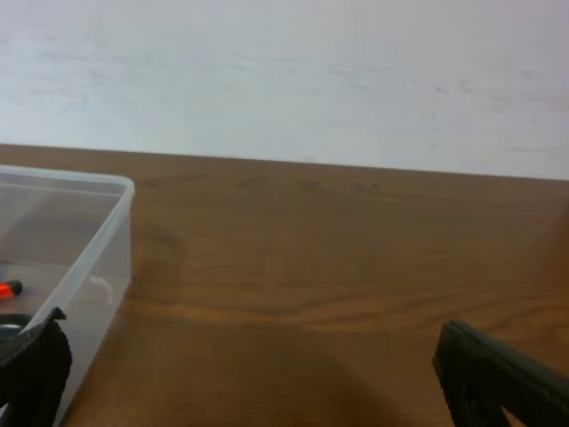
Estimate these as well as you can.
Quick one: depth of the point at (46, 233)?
About 33.2 cm.
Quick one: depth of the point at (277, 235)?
About 44.5 cm.
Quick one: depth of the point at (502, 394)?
About 7.4 cm.
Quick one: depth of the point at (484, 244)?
About 47.6 cm.
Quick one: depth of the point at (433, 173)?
About 64.8 cm.
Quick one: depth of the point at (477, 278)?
About 41.8 cm.
